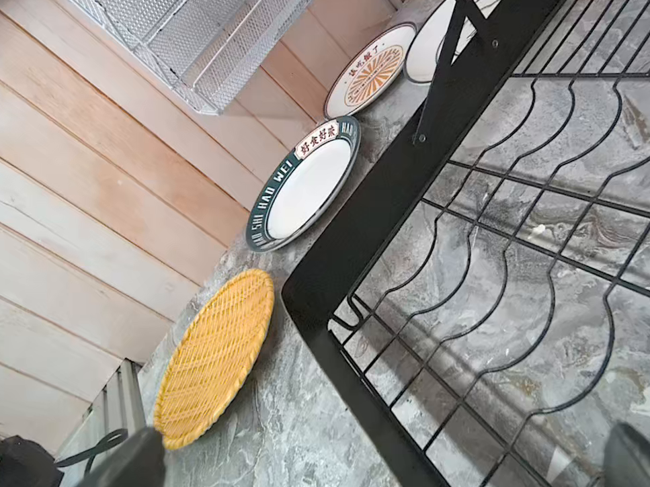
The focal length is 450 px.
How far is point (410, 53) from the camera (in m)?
0.58
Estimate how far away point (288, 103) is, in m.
0.77
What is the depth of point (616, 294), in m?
0.24
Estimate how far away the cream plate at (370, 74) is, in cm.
63.2
